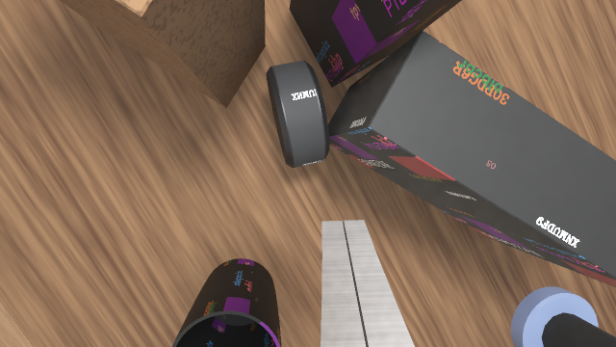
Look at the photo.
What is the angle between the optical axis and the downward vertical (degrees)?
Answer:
8 deg
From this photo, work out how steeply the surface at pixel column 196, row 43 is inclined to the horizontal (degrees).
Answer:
90 deg
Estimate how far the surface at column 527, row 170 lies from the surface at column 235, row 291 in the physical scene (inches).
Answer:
8.1 in
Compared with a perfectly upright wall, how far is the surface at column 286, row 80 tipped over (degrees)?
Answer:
56 deg
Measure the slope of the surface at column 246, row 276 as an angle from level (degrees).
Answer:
89 deg
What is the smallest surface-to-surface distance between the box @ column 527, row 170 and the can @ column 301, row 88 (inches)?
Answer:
0.2 in
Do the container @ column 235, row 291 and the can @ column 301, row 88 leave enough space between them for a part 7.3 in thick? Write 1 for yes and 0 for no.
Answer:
0
